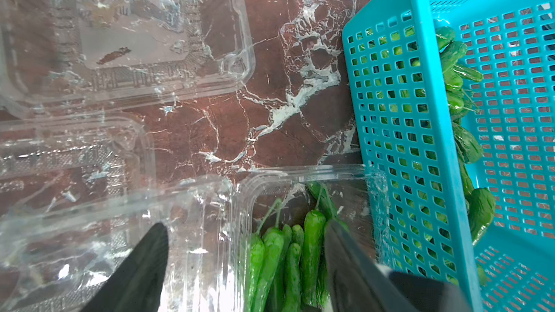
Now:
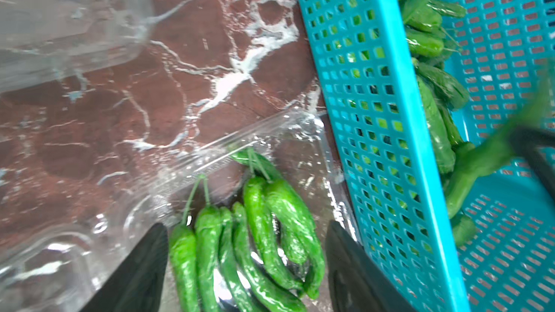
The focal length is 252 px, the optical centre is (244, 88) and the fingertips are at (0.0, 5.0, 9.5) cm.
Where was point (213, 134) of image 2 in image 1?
[267, 156]
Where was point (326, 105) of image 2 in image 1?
[360, 144]
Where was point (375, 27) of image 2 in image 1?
[420, 88]
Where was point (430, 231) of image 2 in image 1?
[459, 266]
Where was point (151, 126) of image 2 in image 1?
[220, 143]
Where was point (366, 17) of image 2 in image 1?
[412, 79]
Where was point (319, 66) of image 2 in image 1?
[358, 109]
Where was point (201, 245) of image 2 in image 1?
[266, 257]
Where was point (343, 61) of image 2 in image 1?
[384, 109]
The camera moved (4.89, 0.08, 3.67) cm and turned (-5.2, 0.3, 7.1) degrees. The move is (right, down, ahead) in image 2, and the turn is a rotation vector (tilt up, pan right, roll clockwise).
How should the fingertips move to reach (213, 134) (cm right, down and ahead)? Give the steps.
Same point in image 1: (267, 156)
Lens distortion: small
Without the rotation = (267, 156) rotated by (5.2, -0.3, -7.1) degrees = (272, 129)
Disparity in x = 272 - 213 = 59 px
Pixels from centre = 272 - 244 = 28 px
Depth = (focal length * move right - pixels from centre * move ahead) / disparity = (252 * 4.89 - 28 * 3.67) / 59 = (1232.28 - 102.76) / 59 = 1129.52 / 59 = 19.1 cm
Right of the camera ~ -2.4 cm
Down from the camera ~ 3.3 cm
From the fingertips = (right, down, depth) - fingertips = (-2.4, 3.3, 19.1) - (0.0, 5.0, 9.5) = (-2.4, -1.7, 9.6) cm
Between the fingers? no
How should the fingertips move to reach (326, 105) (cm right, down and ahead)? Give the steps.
Same point in image 1: (360, 144)
Lens distortion: small
Without the rotation = (360, 144) rotated by (5.2, -0.3, -7.1) degrees = (361, 106)
Disparity in x = 361 - 326 = 35 px
Pixels from centre = 361 - 244 = 117 px
Depth = (focal length * move right - pixels from centre * move ahead) / disparity = (252 * 4.89 - 117 * 3.67) / 35 = (1232.28 - 429.39) / 35 = 802.89 / 35 = 22.9 cm
Right of the camera = (x - centre x) * depth / focal length = (326 - 244) * 22.9 / 252 = 7.5 cm
Down from the camera = (y - centre y) * depth / focal length = (105 - 88) * 22.9 / 252 = 1.5 cm
From the fingertips = (right, down, depth) - fingertips = (7.5, 1.5, 22.9) - (0.0, 5.0, 9.5) = (7.5, -3.5, 13.4) cm
Between the fingers? no
